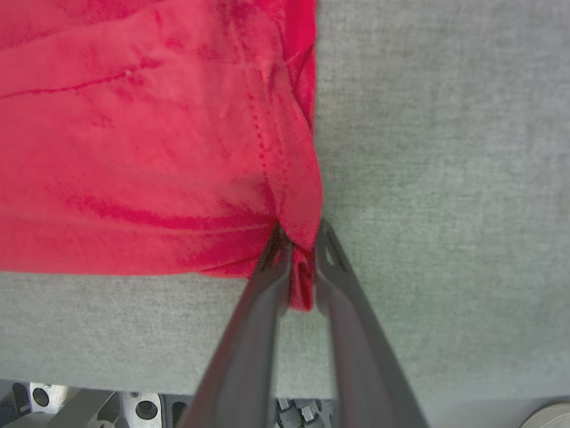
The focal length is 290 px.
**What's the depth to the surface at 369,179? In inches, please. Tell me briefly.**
The surface at 369,179 sits about 3.6 in away.

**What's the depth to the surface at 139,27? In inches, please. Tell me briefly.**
The surface at 139,27 sits about 3.2 in away.

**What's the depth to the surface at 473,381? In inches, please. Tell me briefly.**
The surface at 473,381 sits about 4.3 in away.

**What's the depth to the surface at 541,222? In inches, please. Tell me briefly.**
The surface at 541,222 sits about 3.6 in away.

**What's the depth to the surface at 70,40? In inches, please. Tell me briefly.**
The surface at 70,40 sits about 3.3 in away.

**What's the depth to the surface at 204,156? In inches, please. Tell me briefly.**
The surface at 204,156 sits about 3.5 in away.

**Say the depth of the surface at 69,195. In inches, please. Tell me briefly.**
The depth is 3.8 in.

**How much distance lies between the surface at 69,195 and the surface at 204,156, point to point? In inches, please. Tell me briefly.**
Just about 1.9 in.

